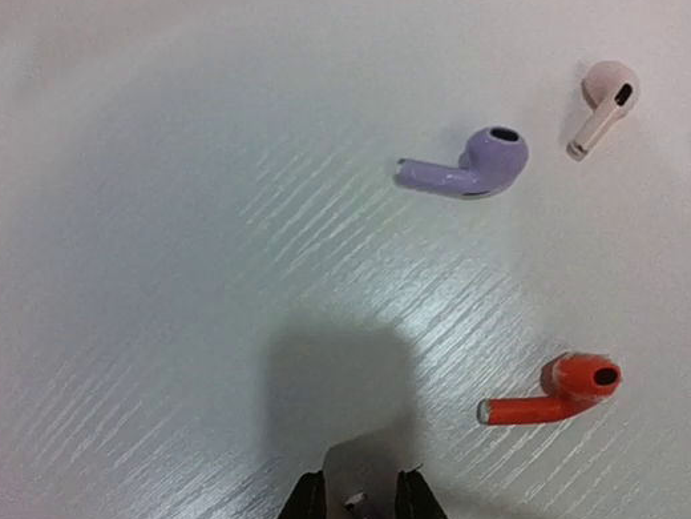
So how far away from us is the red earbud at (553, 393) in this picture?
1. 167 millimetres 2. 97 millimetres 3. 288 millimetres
2
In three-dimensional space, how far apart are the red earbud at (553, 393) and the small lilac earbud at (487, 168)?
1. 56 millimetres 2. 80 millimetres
1
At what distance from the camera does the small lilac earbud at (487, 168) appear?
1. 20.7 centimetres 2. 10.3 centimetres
2
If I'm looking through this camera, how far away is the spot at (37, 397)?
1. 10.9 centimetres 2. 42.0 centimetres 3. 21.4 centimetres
1
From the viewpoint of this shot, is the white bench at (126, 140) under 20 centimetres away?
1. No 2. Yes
2
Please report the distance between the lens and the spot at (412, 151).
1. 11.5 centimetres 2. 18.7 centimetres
1
